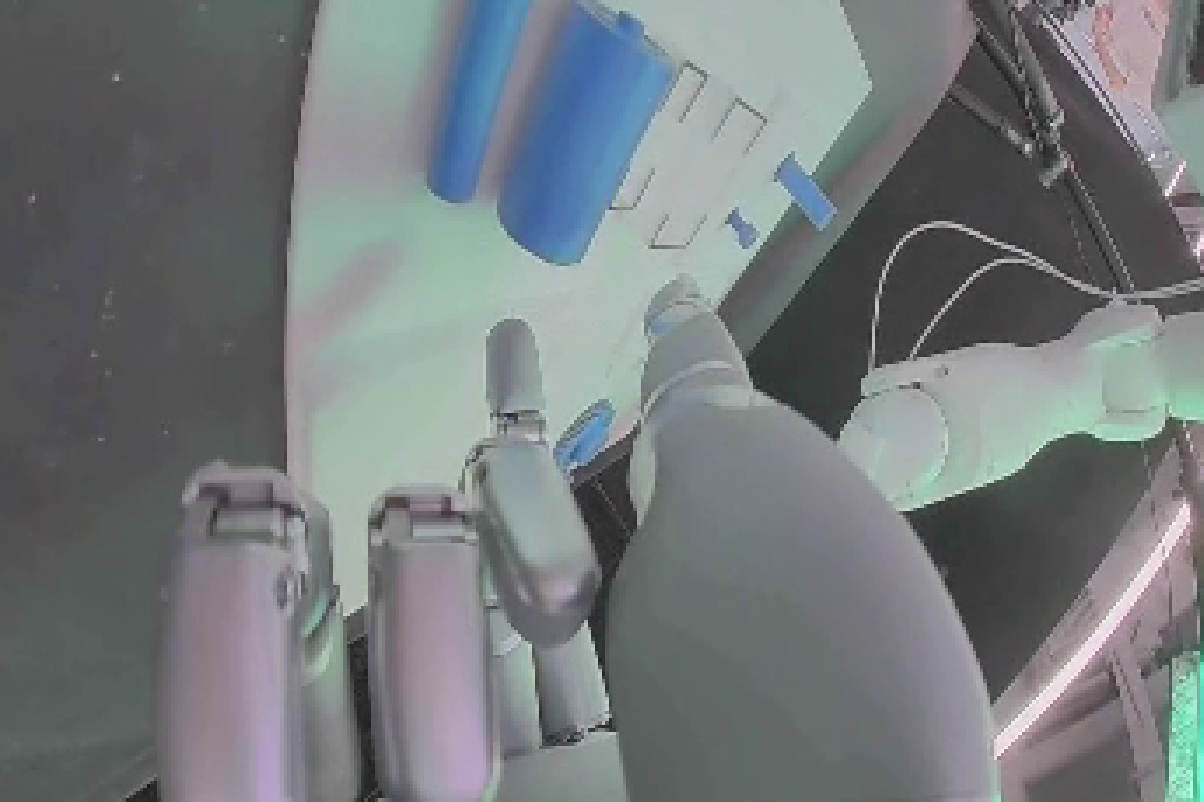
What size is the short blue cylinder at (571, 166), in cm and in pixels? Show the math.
Actual size ≈ 6.0 cm
Opposite edges: (537, 253), (631, 19)
Apparent size = √((631 − 537)² + (253 − 19)²) = 252 px
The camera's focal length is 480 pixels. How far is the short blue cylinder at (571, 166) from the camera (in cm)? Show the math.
Depth = focal length × actual size / apparent size = 480 × 6.0 / 252 = 11.4 cm
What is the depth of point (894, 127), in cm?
44.3
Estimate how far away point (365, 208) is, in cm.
11.1
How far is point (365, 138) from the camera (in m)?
0.097
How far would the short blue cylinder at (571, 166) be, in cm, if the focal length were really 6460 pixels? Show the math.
Depth = focal length × actual size / apparent size = 6460 × 6.0 / 252 = 153.8 cm
